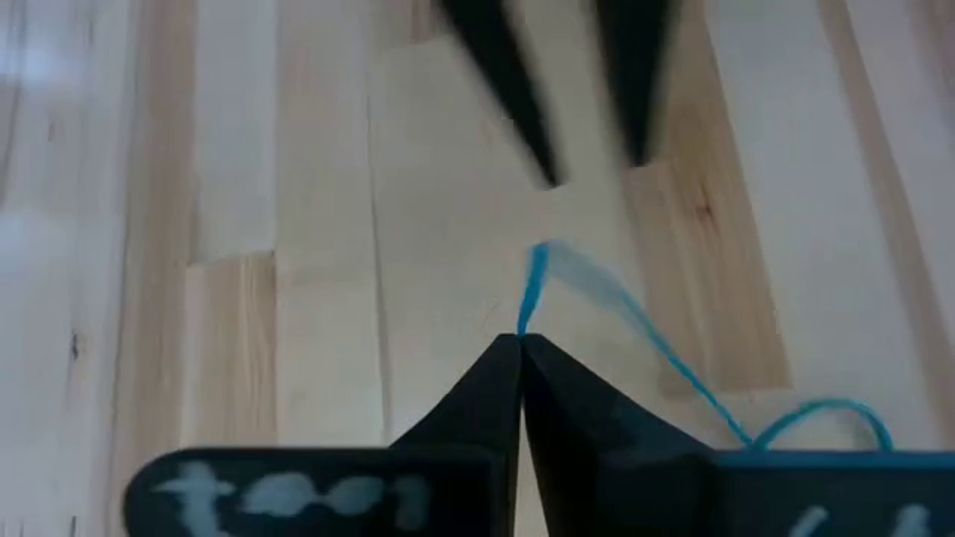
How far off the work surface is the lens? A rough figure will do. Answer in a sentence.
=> The camera is at 17 centimetres.
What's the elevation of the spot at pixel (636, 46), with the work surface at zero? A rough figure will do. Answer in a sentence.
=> It's 9 centimetres up.
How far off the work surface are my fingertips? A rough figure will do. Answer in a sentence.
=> The tips are 6 centimetres up.
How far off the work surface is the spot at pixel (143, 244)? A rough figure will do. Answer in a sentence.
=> It's 0 centimetres up.
